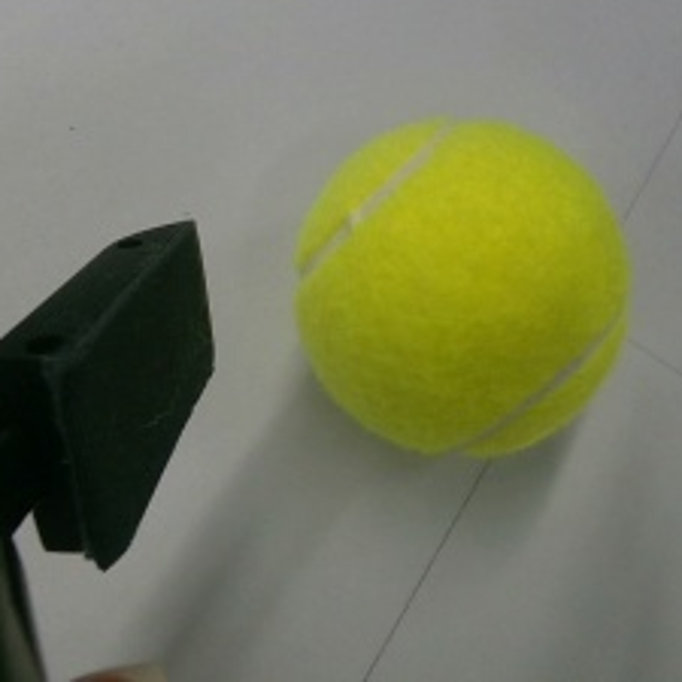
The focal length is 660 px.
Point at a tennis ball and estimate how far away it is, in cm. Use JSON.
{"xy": [462, 283], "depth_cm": 10.4}
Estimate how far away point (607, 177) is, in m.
0.20
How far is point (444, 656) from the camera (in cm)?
13.7
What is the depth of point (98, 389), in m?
0.07
